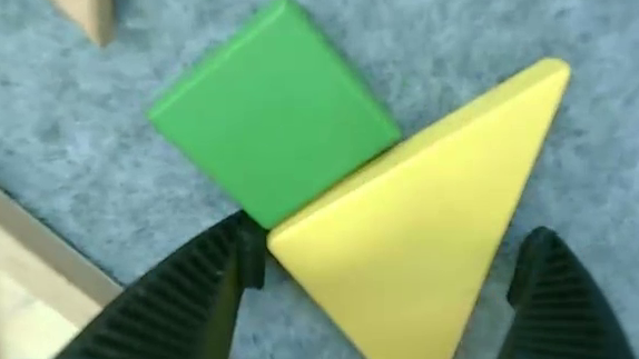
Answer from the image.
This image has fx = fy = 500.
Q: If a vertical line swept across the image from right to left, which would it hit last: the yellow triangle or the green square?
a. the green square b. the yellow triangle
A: a
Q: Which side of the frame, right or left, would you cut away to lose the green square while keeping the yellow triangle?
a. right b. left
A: b
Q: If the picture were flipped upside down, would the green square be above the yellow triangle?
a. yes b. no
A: b
